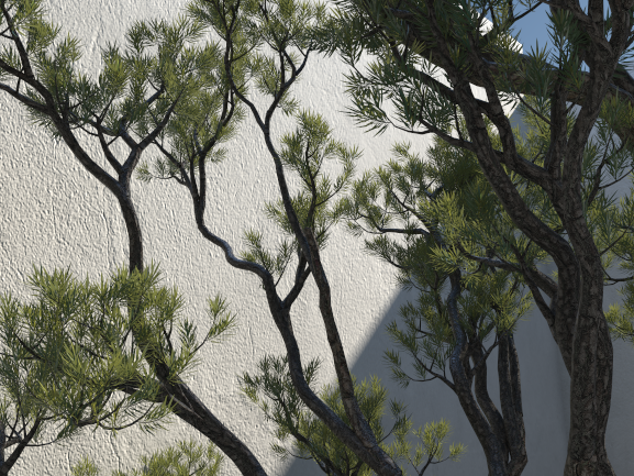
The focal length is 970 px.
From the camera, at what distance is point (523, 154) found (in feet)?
7.35

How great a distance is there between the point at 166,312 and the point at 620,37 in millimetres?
729

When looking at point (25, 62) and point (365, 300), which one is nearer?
point (25, 62)

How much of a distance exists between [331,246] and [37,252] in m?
1.17

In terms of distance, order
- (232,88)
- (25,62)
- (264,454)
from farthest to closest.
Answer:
(264,454) > (232,88) > (25,62)

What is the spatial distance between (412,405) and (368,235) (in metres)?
0.62

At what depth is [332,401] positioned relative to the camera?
87.6 inches

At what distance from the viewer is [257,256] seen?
2045 millimetres

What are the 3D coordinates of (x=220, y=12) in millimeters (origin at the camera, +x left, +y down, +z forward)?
(197, -462, 2044)

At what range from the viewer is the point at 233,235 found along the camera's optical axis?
2.81 m

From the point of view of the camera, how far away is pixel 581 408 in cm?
105

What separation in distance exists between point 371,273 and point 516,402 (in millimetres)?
1421

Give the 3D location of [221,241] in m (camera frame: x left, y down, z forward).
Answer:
(0.20, 0.01, 2.07)

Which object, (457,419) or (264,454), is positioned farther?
(457,419)

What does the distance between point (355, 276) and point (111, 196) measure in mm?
1067

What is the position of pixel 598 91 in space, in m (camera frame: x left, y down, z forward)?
(-0.26, -0.13, 0.89)

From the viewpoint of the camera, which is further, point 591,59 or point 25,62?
point 25,62

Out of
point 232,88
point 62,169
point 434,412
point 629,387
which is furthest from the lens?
point 629,387

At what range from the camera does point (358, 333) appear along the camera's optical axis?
10.6 ft

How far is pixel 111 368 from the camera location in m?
1.06

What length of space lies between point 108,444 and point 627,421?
111 inches

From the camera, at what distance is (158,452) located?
2.41 m

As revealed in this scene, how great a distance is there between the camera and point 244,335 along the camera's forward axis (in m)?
2.76
